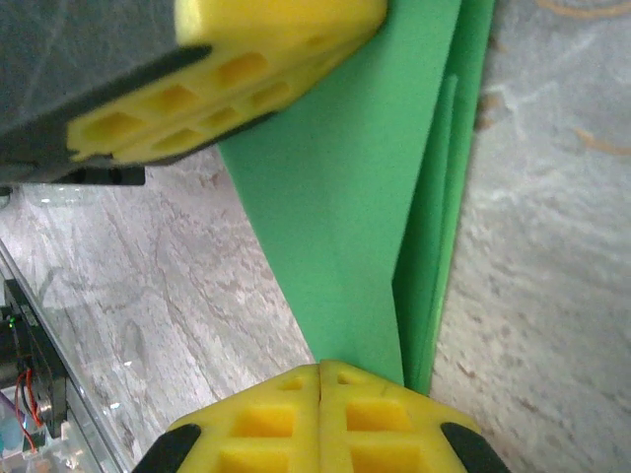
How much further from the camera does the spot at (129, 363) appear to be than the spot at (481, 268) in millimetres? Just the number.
131

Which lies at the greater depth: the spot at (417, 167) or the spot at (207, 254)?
spot at (207, 254)

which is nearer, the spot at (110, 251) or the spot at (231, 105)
spot at (231, 105)

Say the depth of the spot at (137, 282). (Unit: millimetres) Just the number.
179

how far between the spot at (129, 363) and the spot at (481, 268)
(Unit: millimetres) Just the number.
192

